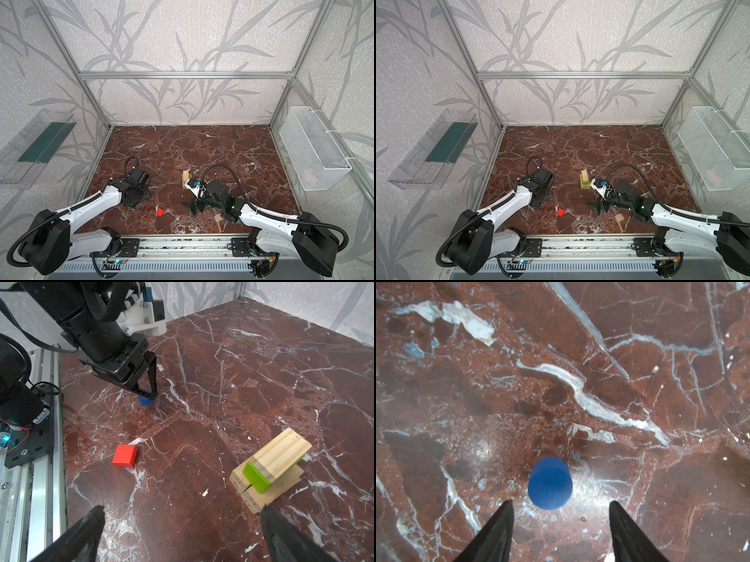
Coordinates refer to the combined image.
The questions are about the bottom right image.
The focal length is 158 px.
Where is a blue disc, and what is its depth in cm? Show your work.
Location: (550, 483)
Edges: (528, 483), (572, 483)
Apparent span = 572 - 528 = 44 px
Real span ≈ 2.9 cm
Depth = focal length · real span / apparent span = 158 · 2.9 / 44 = 10.4 cm
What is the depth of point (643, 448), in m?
0.124
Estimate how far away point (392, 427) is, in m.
0.102
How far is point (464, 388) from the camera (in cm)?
10.3
